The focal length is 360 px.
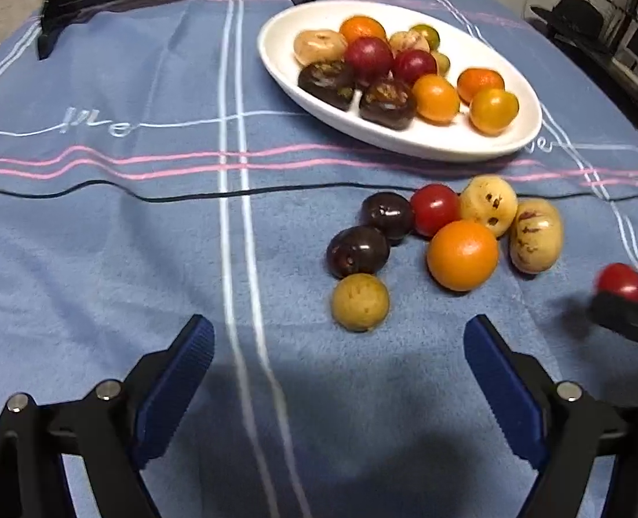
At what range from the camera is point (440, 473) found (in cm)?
13.3

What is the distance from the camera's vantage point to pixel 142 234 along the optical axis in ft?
0.569

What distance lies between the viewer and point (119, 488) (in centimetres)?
4.8

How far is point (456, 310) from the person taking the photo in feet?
0.591

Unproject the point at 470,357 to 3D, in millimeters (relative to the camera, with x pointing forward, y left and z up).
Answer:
(109, -50, -34)

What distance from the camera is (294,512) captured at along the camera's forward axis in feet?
0.396

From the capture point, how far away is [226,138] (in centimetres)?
22.4

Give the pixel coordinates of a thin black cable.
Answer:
[164,199]

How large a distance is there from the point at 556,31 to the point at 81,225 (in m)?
1.430

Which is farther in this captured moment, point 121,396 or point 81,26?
point 81,26

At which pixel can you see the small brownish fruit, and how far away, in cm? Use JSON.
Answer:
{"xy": [360, 302], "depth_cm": 15.3}

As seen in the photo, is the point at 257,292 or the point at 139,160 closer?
the point at 257,292

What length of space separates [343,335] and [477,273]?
0.073 m

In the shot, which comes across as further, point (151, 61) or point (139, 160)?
point (151, 61)

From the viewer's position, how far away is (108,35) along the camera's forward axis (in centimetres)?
28.9

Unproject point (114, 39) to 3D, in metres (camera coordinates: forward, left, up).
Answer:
(0.283, 0.227, 0.227)

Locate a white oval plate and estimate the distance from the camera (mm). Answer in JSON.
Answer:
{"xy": [523, 131], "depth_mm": 236}

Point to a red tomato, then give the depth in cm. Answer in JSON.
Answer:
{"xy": [622, 283], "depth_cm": 12.9}

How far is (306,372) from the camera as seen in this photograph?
156mm

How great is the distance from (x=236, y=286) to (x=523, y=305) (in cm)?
16.2

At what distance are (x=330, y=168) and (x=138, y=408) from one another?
182mm
